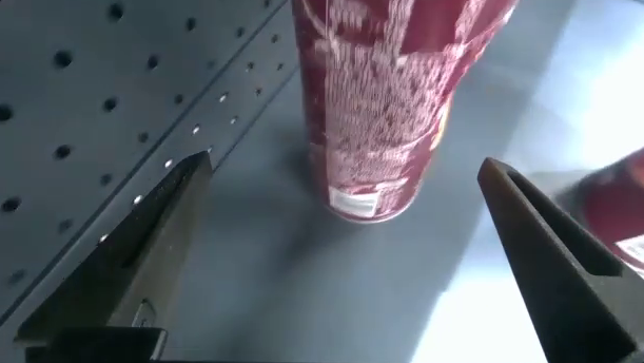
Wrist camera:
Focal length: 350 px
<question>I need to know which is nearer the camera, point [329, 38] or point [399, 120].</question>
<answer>point [329, 38]</answer>
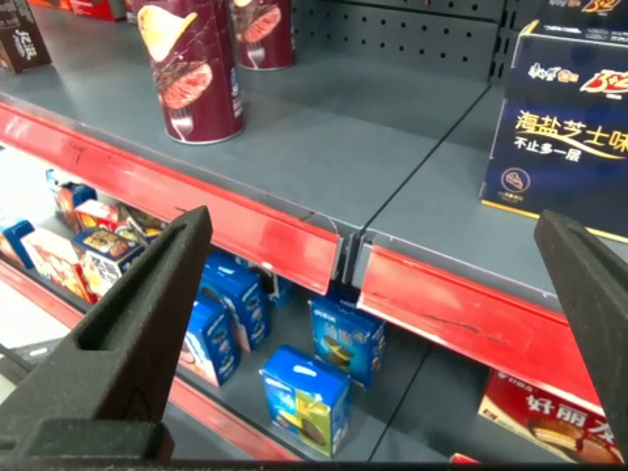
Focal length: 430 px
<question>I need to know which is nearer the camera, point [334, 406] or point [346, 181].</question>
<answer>point [346, 181]</answer>
